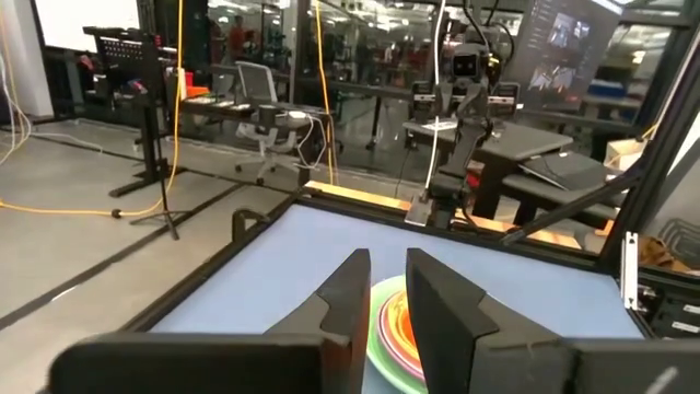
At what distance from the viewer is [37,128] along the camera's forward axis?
3783 millimetres

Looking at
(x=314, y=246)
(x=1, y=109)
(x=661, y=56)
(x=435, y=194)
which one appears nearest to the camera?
(x=314, y=246)

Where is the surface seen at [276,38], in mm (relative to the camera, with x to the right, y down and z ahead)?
(-757, -1590, 3461)

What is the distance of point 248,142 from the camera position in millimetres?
3722

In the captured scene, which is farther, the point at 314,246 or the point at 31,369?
the point at 31,369

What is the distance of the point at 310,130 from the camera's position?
2.35 m

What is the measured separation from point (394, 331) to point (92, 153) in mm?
3928

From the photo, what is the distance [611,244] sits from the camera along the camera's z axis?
73.2 cm

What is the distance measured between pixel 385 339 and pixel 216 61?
12.615 feet

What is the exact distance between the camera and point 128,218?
2.40 metres

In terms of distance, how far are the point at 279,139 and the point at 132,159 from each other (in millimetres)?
1491

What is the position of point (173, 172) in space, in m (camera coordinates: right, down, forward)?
(-1.537, -0.243, 3.010)

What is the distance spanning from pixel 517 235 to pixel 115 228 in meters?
2.42

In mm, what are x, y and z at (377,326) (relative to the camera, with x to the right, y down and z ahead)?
(34, 174, 489)

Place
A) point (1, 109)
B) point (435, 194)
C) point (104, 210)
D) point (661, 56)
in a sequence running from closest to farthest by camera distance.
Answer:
point (435, 194)
point (104, 210)
point (661, 56)
point (1, 109)

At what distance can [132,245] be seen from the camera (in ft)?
6.94

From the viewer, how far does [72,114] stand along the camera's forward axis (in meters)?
4.04

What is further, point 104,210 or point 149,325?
point 104,210

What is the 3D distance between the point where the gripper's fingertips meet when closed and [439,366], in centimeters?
3.8

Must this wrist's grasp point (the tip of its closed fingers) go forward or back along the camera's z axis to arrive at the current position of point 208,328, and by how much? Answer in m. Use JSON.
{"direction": "forward", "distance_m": 0.382}

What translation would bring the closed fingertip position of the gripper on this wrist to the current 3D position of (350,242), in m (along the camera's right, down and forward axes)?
(-0.016, 0.069, 0.647)

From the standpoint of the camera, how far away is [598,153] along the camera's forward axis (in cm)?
324.9

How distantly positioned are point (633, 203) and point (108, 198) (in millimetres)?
3048

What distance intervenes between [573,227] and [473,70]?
2.109 ft

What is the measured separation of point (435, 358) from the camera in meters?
0.08

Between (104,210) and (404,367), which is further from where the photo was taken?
(104,210)

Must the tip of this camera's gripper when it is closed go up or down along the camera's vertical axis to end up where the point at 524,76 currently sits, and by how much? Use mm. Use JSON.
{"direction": "up", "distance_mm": 386}
